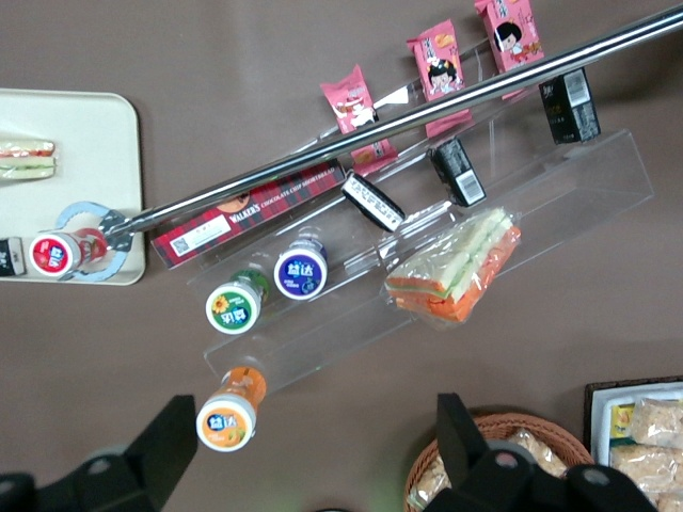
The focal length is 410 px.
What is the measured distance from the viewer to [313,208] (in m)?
0.56

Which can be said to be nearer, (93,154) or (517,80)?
(517,80)

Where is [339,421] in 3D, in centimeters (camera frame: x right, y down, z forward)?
(-1.0, 26.2, 65.1)

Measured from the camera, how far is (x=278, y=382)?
18.75 inches

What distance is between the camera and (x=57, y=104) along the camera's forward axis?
0.55m

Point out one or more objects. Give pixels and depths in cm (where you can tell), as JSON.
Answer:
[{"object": "red-lidded cup", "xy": [57, 254], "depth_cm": 48.4}, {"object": "brown table", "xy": [268, 63], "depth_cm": 54.7}, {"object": "snack shelves", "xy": [512, 203]}, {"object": "long red biscuit box", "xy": [250, 214], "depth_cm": 47.5}, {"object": "wrapped triangular sandwich", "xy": [455, 272], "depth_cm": 35.3}]

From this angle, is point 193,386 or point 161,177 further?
point 193,386

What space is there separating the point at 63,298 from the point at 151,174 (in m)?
0.23

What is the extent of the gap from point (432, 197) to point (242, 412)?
14.33 inches

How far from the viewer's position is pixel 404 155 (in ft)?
1.86

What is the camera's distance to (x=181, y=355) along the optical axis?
0.63 m

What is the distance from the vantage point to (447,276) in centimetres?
34.4

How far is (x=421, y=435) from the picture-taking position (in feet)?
2.15

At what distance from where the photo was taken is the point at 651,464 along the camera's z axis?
0.59 m

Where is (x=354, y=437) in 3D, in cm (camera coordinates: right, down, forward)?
(1.3, 29.0, 65.6)

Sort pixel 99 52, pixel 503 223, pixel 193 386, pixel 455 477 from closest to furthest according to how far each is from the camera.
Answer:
pixel 455 477
pixel 503 223
pixel 99 52
pixel 193 386

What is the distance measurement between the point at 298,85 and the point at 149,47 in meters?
0.20

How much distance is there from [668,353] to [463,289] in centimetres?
49.3
